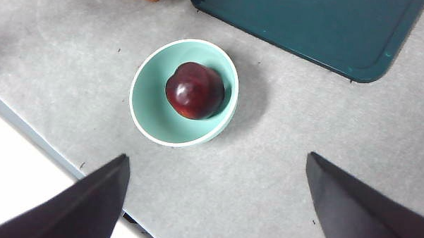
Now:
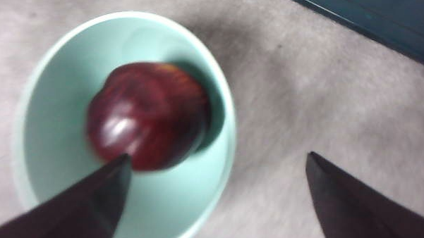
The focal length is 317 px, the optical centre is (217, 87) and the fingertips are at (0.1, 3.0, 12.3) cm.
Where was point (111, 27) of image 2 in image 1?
[176, 48]
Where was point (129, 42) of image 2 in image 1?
[184, 56]
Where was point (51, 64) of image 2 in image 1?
[147, 65]
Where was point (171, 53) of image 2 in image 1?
[205, 62]
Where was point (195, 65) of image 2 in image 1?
[217, 69]
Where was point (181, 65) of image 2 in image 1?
[209, 68]
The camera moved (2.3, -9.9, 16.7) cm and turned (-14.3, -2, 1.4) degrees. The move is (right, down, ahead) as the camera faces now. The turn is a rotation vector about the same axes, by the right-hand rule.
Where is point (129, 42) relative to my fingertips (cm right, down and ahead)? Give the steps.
Match in image 1: (184, 56)
Lens distortion: small
Without the rotation = (184, 56) rotated by (14.3, 2, -1.4) degrees = (192, -27)
Parallax in y = -27 - 42 = -69 px
Pixels from centre = -27 - 87 = -114 px
Depth = (focal length * move down - pixels from centre * move ahead) / parallax = (317 * (-9.9) - (-114) * 16.7) / (-69) = (-3138.3 - (-1903.8)) / (-69) = -1234.5 / (-69) = 17.9 cm
Right of the camera = (x - centre x) * depth / focal length = (129 - 217) * 17.9 / 317 = -5.0 cm
Down from the camera = (y - centre y) * depth / focal length = (42 - 87) * 17.9 / 317 = -2.5 cm
From the fingertips = (right, down, depth) - fingertips = (-5.0, -2.5, 17.9) - (0.1, 3.0, 12.3) = (-5.1, -5.5, 5.6) cm
Between the fingers? no
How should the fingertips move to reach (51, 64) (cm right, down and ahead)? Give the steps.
Match in image 1: (147, 65)
Lens distortion: small
Without the rotation = (147, 65) rotated by (14.3, 2, -1.4) degrees = (154, -15)
Parallax in x = 154 - 51 = 103 px
Pixels from centre = 154 - 217 = -63 px
Depth = (focal length * move right - pixels from centre * move ahead) / parallax = (317 * 2.3 - (-63) * 16.7) / 103 = (729.1 - (-1052.1)) / 103 = 1781.2 / 103 = 17.3 cm
Right of the camera = (x - centre x) * depth / focal length = (51 - 217) * 17.3 / 317 = -9.1 cm
Down from the camera = (y - centre y) * depth / focal length = (64 - 87) * 17.3 / 317 = -1.3 cm
From the fingertips = (right, down, depth) - fingertips = (-9.1, -1.3, 17.3) - (0.1, 3.0, 12.3) = (-9.2, -4.3, 5.0) cm
Between the fingers? no
